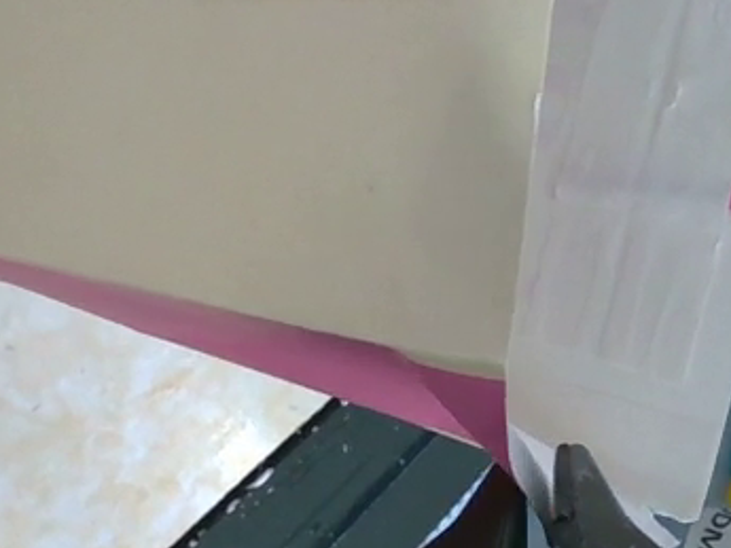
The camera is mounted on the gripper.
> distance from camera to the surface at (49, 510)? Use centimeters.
38.1 centimeters or so.
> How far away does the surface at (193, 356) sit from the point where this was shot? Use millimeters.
That's 412 millimeters.
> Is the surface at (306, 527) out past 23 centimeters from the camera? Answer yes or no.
yes
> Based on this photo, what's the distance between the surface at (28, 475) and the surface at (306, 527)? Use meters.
approx 0.144 meters
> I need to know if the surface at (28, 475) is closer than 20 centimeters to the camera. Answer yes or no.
no
